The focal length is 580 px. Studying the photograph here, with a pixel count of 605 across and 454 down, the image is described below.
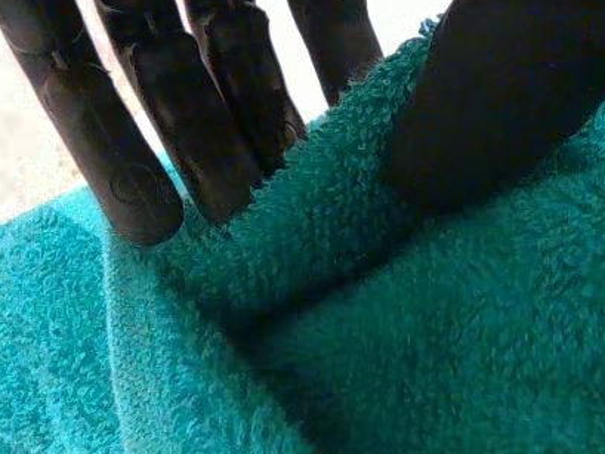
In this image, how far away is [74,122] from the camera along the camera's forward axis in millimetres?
114

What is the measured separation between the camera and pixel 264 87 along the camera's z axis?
0.13 m

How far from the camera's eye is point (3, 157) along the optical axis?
47.8cm

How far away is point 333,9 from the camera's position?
14.4 cm

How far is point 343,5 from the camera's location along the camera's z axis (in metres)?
0.14
